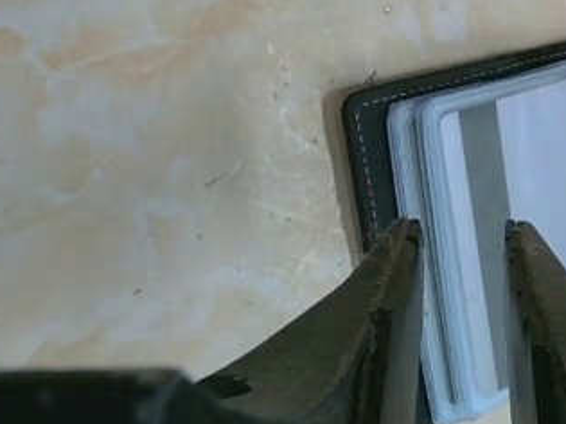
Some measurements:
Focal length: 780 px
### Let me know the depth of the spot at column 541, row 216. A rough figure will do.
roughly 22 centimetres

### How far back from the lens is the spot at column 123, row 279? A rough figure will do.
roughly 19 centimetres

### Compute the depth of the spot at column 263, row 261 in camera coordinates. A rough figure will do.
roughly 20 centimetres

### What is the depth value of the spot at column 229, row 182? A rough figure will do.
roughly 20 centimetres

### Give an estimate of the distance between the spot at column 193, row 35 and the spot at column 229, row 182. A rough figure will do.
roughly 4 centimetres

